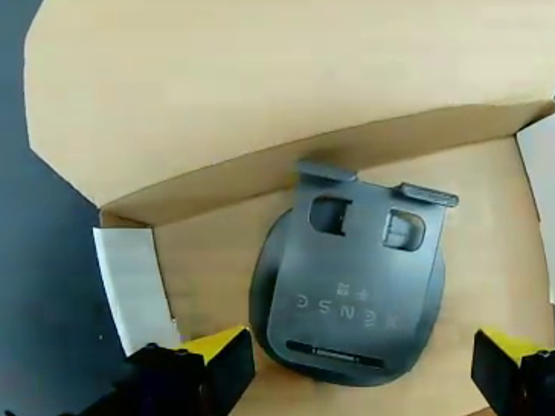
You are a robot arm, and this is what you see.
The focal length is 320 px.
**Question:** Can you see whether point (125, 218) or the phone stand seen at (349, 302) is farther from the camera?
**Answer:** My answer is point (125, 218).

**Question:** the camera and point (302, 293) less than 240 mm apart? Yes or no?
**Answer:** Yes.

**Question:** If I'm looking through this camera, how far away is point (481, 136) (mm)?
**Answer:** Close to 114 mm.

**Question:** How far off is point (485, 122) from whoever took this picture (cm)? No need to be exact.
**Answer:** 10 cm, roughly.

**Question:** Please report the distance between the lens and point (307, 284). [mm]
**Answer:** Somewhere near 115 mm.

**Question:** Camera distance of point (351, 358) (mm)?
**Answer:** Looks like 112 mm.

